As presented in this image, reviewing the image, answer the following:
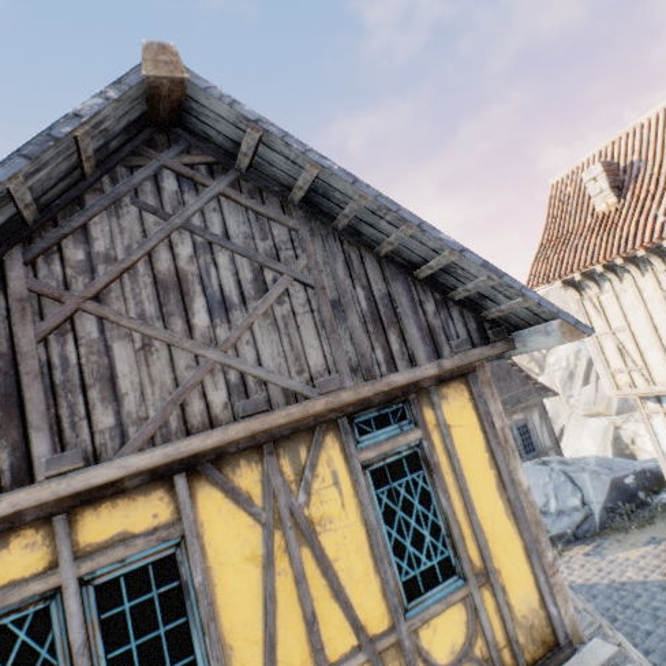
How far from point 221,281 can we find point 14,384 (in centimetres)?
158

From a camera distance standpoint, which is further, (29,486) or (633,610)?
(633,610)

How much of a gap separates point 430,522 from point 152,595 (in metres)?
2.39

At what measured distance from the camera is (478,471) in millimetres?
4588

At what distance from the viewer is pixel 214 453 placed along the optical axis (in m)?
3.63

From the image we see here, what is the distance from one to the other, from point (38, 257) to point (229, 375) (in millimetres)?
1652

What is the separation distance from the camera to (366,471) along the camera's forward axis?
13.6ft

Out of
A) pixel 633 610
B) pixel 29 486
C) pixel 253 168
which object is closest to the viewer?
pixel 29 486

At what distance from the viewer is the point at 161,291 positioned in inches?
139

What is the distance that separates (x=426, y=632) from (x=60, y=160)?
4.77 meters

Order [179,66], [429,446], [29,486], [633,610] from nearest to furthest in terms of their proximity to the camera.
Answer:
[29,486], [179,66], [429,446], [633,610]

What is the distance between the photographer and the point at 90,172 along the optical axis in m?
3.40

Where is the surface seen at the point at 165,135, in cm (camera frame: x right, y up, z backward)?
(-150, 179, -381)

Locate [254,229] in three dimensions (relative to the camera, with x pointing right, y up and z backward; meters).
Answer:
(-0.71, 0.96, -3.94)

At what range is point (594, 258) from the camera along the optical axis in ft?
30.9

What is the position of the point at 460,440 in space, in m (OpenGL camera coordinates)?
(1.32, -1.08, -4.59)

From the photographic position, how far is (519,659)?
14.0ft

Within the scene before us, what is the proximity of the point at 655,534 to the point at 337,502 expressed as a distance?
12252mm

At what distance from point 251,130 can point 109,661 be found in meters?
3.92

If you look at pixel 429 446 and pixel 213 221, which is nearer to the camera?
pixel 213 221

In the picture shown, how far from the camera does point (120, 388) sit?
328cm

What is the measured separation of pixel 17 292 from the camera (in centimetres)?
312

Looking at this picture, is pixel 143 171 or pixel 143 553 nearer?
pixel 143 553
